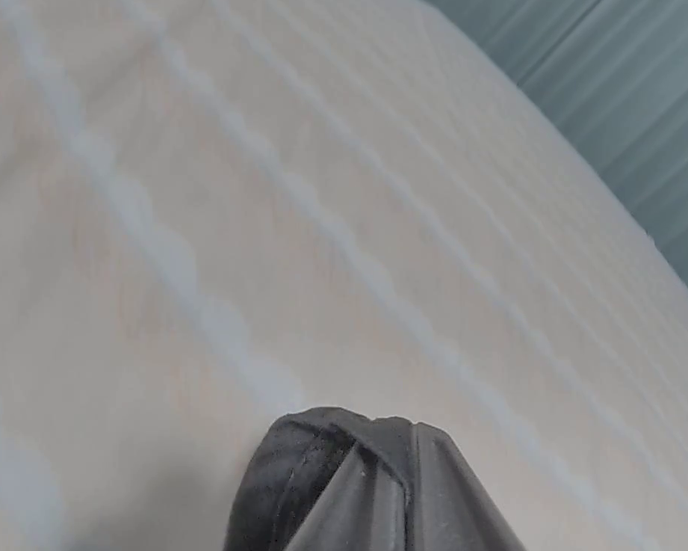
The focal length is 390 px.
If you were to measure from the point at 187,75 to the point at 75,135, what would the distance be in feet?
0.261

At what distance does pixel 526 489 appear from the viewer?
6.24 inches

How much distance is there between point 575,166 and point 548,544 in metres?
0.780

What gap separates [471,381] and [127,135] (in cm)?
19.3

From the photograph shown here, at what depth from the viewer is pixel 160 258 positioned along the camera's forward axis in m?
0.133

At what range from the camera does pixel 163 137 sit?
16.0 centimetres

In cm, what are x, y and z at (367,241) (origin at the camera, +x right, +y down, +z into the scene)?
(1.2, -1.8, 19.8)

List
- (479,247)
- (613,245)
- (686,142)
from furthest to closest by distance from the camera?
1. (686,142)
2. (613,245)
3. (479,247)

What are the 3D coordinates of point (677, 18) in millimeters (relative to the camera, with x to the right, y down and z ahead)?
(1000, -777, 746)

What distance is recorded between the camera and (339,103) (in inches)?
10.40

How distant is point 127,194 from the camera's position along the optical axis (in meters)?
0.137

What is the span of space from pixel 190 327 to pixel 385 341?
81 mm

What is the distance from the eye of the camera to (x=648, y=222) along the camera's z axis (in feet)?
3.542

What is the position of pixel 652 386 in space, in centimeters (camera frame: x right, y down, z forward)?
(29.7, 11.8, 30.2)

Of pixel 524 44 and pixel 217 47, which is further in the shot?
pixel 524 44

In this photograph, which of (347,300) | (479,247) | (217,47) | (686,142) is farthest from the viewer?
(686,142)

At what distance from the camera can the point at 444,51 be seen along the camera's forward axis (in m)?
0.592

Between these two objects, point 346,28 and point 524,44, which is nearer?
point 346,28

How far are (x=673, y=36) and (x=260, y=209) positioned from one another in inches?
54.69

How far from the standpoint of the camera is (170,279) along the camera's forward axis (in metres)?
0.131

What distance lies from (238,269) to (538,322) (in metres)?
0.202

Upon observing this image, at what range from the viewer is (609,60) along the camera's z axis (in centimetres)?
93.3

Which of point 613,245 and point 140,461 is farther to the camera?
point 613,245
